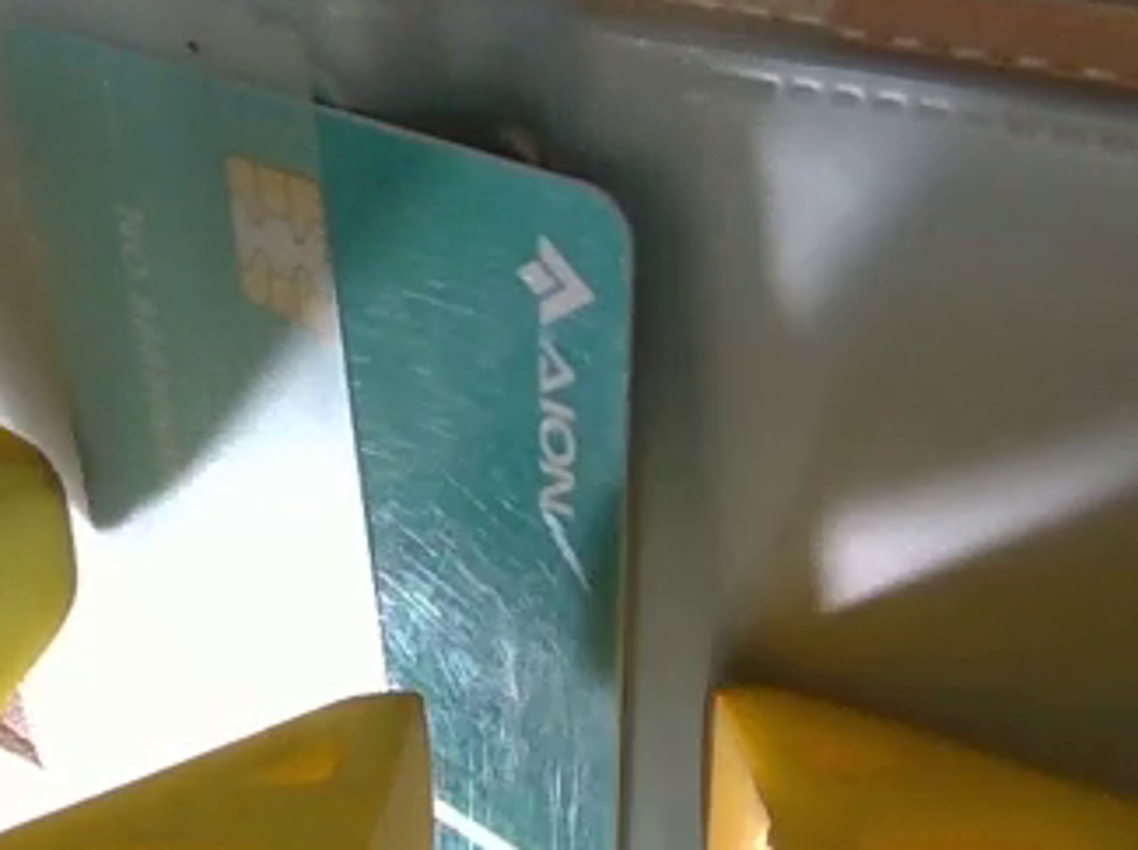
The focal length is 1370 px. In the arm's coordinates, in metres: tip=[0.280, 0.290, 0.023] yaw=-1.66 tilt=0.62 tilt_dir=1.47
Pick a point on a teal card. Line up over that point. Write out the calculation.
Teal card: at (491, 411)
Spot straight below the gripper: (583, 739)
Error right in the image ≈ -0.006 m
Error up in the image ≈ 0.025 m
Image right, in the arm's axes = (cos(yaw), sin(yaw)) = (cos(-1.66), sin(-1.66)) = (-0.089, -0.996)
Image up, in the arm's axes = (-sin(yaw), cos(yaw)) = (0.996, -0.089)
Move = error right · image right + error up · image up = -0.006 · (-0.089, -0.996) + 0.025 · (0.996, -0.089) = (0.025, 0.004) m
Goal = tip + move = (0.280, 0.290) + (0.025, 0.004) = (0.305, 0.294) m
Distance to move = √(0.025² + 0.004²) = 0.025 m
Lined up to begin with (within 0.02 m)? 0.025 ≥ 0.02, so no
